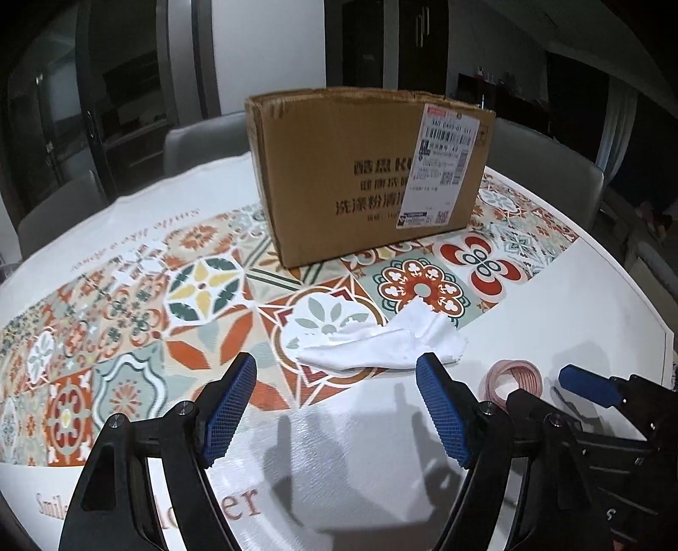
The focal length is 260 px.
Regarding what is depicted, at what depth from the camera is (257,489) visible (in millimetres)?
113

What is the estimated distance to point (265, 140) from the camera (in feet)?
0.492

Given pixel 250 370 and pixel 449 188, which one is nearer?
pixel 250 370

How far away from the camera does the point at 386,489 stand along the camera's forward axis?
0.114m

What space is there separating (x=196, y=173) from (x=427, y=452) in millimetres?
618

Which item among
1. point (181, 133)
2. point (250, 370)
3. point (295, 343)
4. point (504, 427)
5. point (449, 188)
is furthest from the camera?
point (181, 133)

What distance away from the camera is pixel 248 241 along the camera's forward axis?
27.8 centimetres

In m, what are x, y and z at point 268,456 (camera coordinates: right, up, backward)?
(-0.041, -0.100, -0.129)

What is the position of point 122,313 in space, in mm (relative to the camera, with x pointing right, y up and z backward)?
(-224, -26, -205)

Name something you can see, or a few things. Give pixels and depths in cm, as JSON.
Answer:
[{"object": "brown cardboard box", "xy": [364, 178], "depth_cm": 19.6}, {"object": "white cloth", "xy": [382, 343], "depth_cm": 17.1}]

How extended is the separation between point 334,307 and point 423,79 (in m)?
2.863

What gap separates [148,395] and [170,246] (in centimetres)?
20.1

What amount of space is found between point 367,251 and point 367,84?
3150mm

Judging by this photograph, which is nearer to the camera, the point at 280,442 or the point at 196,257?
the point at 280,442

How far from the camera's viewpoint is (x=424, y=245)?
0.876 feet

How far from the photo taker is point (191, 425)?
65mm

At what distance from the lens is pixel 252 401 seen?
154 millimetres

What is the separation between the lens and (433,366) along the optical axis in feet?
0.330
